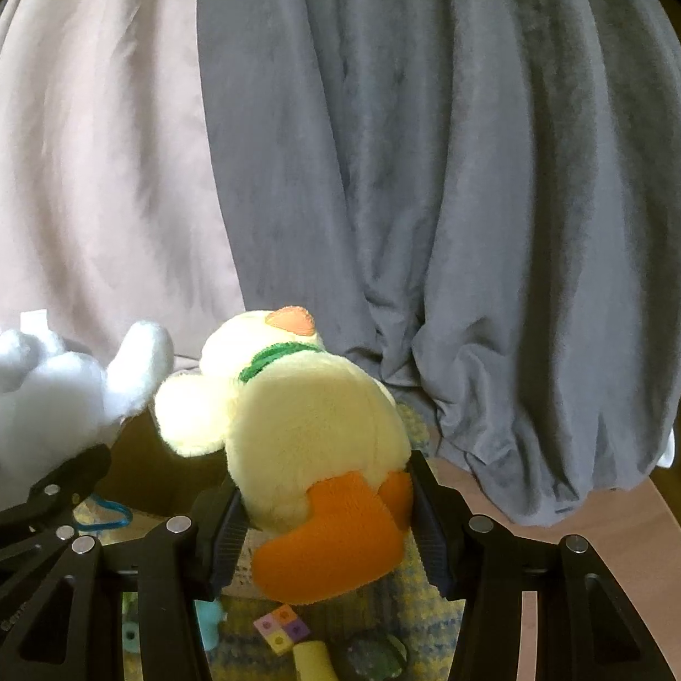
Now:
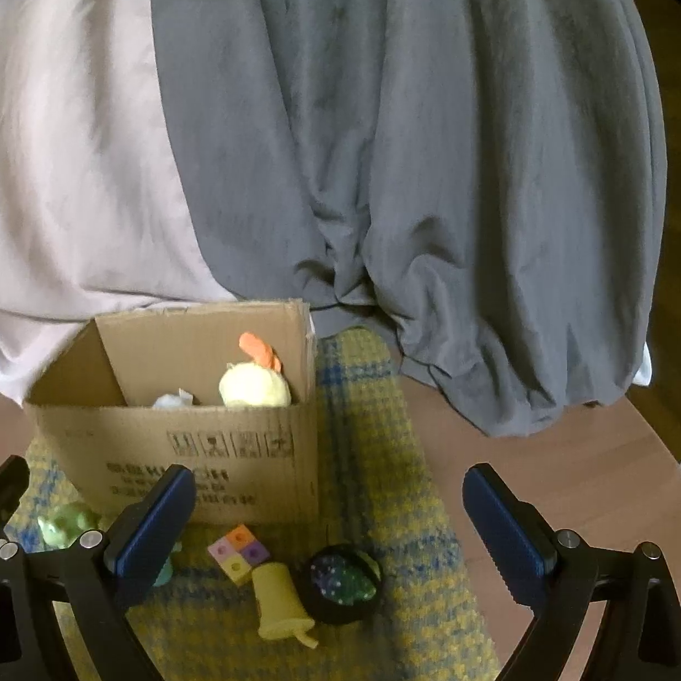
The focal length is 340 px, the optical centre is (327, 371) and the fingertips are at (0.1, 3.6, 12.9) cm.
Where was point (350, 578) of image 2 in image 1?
[381, 660]
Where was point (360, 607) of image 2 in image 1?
out of view
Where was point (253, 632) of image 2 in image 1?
out of view
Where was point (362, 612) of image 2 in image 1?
out of view
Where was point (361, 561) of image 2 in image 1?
[391, 645]
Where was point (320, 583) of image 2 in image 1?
[355, 664]
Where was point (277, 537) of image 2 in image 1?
[316, 614]
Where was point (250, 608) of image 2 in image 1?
[288, 674]
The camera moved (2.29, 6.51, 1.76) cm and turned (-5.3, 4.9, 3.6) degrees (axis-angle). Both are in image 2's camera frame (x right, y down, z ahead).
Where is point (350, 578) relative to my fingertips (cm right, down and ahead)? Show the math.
In image 1: (381, 660)
Lens distortion: too large to triangulate
Depth ≈ 19.3 cm
Right of the camera ≈ 1.5 cm
Down from the camera ≈ 13.6 cm
From the fingertips = (right, down, depth) - fingertips = (1.5, 13.6, 19.3) - (0.1, 3.6, 12.9) = (1.4, 10.0, 6.4) cm
Between the fingers? no
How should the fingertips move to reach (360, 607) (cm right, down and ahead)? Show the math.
In image 1: out of view, so can't triangulate
Depth ≈ 18.5 cm
Right of the camera ≈ 2.2 cm
Down from the camera ≈ 15.6 cm
From the fingertips = (right, down, depth) - fingertips = (2.2, 15.6, 18.5) - (0.1, 3.6, 12.9) = (2.1, 12.0, 5.6) cm
Between the fingers? no
